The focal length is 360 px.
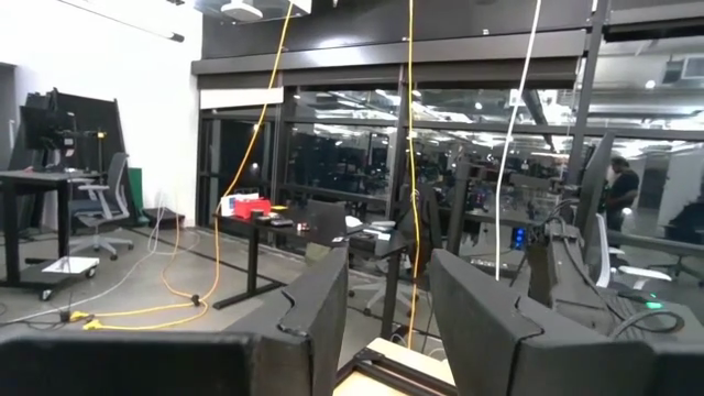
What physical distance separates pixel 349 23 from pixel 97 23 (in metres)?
3.182

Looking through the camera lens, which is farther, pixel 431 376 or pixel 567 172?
pixel 567 172

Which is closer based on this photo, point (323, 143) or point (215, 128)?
point (323, 143)

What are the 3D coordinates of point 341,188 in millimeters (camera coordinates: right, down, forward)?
(-159, -148, 4097)

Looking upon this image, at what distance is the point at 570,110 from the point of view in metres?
3.101

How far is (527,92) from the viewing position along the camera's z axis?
10.653 feet

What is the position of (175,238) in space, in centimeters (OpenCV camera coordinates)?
(-235.5, 47.9, 463.6)

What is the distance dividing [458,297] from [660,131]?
3733 millimetres

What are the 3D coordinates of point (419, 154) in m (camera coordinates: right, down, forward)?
(0.664, -0.486, 3.683)

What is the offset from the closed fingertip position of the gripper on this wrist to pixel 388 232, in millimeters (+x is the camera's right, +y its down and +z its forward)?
(237, 210, 2522)

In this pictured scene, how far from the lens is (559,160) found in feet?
10.401

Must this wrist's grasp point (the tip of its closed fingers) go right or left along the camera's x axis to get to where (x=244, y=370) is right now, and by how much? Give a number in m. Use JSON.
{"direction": "left", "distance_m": 0.021}

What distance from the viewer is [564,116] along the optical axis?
122.90 inches

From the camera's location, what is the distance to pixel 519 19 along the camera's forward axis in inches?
115.86

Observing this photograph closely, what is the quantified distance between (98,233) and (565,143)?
15.837ft

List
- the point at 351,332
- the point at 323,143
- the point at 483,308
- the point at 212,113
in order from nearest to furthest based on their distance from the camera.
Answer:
the point at 483,308, the point at 351,332, the point at 323,143, the point at 212,113

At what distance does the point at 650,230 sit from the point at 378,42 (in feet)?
9.676

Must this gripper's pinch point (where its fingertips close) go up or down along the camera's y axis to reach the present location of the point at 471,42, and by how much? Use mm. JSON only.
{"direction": "up", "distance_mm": 1430}

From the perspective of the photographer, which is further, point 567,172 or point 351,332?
point 567,172

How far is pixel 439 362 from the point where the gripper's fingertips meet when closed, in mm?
923

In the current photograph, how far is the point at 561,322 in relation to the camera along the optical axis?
0.209 feet

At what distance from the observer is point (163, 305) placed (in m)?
2.837

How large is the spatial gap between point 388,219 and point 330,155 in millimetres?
1074

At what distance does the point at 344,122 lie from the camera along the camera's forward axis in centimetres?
402.3

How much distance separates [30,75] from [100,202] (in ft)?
6.380

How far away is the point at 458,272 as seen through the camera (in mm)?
87

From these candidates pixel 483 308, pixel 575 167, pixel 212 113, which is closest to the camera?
pixel 483 308
